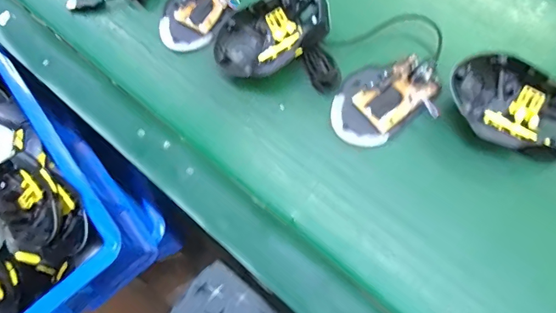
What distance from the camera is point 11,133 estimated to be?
52.3cm

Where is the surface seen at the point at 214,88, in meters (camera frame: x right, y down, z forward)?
(-0.067, -0.072, 0.442)

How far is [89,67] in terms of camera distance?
0.47m

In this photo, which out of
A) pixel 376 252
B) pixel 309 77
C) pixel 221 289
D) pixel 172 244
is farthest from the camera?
pixel 172 244

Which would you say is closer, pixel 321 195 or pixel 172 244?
pixel 321 195

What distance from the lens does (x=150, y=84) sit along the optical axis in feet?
1.49

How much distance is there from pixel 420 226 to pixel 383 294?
0.07 meters

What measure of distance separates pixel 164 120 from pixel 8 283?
0.849 ft

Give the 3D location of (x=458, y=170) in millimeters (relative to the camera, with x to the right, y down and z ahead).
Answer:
(163, 12, 391)

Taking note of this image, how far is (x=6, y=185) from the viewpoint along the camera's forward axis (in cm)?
49.5

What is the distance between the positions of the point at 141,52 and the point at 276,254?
0.873 ft

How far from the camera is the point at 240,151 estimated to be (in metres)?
0.42

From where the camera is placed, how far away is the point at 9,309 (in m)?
0.48

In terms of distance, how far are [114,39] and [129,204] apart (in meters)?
0.25

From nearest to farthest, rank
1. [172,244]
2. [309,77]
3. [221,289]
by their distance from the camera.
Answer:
1. [309,77]
2. [221,289]
3. [172,244]

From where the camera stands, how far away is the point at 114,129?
44.0 cm

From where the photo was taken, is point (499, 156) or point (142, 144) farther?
point (142, 144)

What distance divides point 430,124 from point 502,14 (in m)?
0.14

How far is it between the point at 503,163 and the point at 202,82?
11.87 inches

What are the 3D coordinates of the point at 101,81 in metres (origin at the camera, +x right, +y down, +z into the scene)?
(-0.197, -0.083, 0.463)

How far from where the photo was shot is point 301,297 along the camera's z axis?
1.244 ft

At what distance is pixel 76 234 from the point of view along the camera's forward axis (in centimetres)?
51.0
